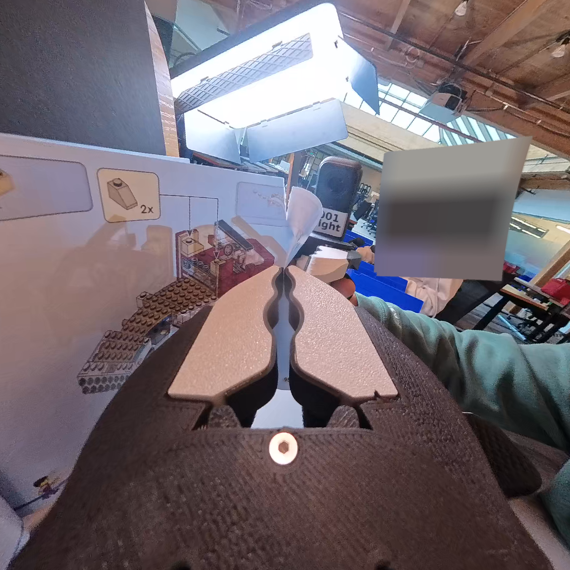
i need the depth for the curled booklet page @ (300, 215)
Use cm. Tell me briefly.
Maybe 14.8 centimeters.
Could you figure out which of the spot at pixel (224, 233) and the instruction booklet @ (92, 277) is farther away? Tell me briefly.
My answer is the spot at pixel (224, 233).
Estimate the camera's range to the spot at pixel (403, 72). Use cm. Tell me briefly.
Around 409.2 centimeters.
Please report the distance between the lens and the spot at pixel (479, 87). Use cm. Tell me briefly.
Roughly 390.4 centimeters from the viewpoint.
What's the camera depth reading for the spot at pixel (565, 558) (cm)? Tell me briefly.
It's about 32.0 centimeters away.
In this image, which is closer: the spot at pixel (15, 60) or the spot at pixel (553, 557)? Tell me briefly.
The spot at pixel (15, 60), I think.
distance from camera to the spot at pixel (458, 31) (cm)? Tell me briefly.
It's roughly 335.6 centimeters from the lens.
